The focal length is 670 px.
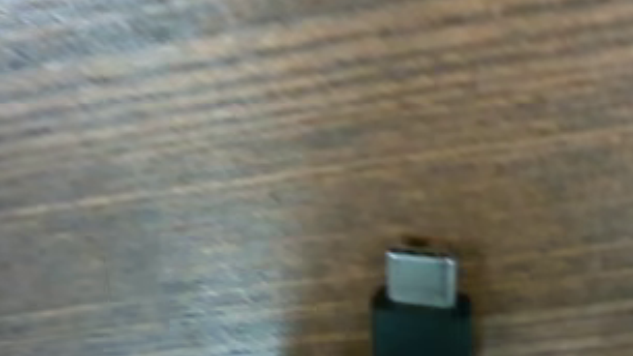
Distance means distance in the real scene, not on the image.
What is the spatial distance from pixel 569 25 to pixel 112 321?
69 mm

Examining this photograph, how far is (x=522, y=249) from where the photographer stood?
3.07 inches

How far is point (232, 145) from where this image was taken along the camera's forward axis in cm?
8.1

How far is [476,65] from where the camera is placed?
0.071 m

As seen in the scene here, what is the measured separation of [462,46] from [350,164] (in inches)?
0.73

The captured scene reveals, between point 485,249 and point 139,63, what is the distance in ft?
0.147

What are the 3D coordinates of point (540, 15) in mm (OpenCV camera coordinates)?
(23, -17, 67)

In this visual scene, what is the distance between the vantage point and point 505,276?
0.080m

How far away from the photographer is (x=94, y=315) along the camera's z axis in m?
0.095

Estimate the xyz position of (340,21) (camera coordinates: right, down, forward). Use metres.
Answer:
(0.003, -0.016, 0.072)

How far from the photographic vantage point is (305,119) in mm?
77

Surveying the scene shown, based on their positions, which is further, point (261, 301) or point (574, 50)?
point (261, 301)

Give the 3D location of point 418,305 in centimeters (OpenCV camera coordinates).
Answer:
(1.3, 1.6, 8.2)

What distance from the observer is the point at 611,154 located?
7.1 cm

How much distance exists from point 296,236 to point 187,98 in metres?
0.021

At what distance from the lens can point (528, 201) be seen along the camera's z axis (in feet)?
0.247

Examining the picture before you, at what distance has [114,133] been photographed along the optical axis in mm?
83

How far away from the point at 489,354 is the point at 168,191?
0.149 ft
